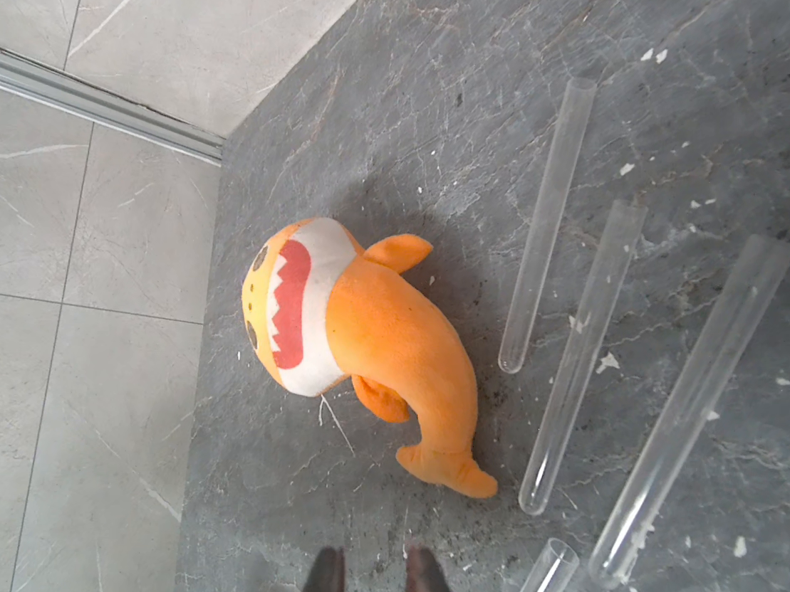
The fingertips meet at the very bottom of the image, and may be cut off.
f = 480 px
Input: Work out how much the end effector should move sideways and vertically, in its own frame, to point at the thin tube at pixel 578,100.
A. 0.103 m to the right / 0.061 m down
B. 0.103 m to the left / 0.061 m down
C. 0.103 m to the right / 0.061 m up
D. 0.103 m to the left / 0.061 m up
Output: C.
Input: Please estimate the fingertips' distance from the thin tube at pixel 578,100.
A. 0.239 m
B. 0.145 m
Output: A.
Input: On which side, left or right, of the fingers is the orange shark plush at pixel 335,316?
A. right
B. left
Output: B.
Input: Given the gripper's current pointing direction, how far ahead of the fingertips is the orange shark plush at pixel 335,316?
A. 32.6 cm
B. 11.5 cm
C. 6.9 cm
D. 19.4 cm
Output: D.
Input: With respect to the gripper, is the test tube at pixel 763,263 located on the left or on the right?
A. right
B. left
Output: A.
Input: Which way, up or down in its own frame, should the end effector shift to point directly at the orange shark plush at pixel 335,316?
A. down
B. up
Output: A.
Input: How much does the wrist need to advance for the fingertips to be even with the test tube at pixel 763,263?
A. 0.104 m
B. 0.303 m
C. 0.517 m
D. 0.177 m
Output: A.
